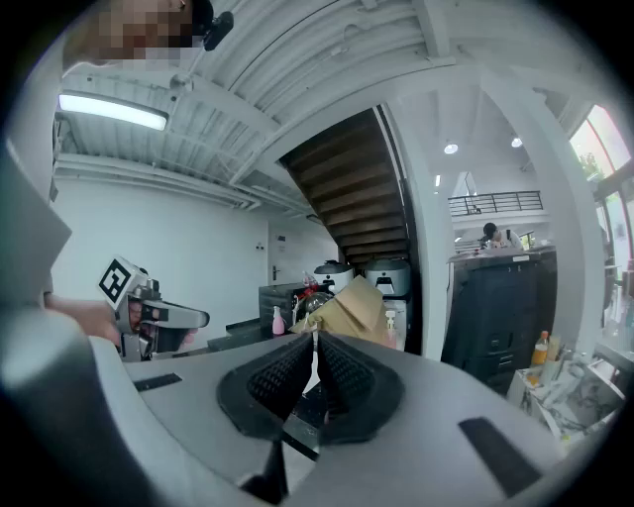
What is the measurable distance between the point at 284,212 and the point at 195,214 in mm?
1904

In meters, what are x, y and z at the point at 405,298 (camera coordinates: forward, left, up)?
(1.513, -0.976, -0.474)

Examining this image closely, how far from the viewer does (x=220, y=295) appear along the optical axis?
2.214m

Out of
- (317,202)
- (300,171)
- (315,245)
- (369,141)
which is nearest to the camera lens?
(369,141)

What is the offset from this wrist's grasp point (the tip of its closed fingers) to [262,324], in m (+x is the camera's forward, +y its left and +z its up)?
(1.338, 0.597, -0.665)

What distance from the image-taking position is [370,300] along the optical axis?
3.061 ft

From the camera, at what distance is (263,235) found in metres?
3.052

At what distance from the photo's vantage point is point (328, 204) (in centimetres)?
227.6

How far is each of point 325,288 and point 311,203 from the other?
139.7 centimetres

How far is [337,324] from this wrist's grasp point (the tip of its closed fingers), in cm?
77.5

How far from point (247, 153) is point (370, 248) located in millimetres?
2574

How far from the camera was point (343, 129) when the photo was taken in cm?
136.9

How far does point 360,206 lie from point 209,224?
8.235 feet

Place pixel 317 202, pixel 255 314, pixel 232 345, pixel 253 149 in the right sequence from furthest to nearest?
pixel 255 314 → pixel 317 202 → pixel 253 149 → pixel 232 345

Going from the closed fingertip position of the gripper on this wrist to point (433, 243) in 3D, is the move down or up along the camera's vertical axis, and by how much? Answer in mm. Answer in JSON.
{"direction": "up", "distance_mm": 130}

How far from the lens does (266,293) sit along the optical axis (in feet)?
4.665

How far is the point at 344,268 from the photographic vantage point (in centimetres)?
194.8

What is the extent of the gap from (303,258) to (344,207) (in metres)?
2.128

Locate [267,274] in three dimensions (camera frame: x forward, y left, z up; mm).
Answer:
(3055, 1084, -388)

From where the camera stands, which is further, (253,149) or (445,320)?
(253,149)

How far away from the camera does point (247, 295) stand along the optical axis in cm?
262.4

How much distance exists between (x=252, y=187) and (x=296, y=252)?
2.013 meters

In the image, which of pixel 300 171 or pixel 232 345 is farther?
pixel 300 171

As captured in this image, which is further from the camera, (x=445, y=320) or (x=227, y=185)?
(x=227, y=185)

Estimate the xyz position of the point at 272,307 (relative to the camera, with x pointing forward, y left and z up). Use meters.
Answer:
(1.346, 0.440, -0.486)

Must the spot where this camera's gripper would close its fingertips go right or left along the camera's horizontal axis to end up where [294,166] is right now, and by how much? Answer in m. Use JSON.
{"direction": "left", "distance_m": 0.331}

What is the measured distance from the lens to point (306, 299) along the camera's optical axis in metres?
1.255
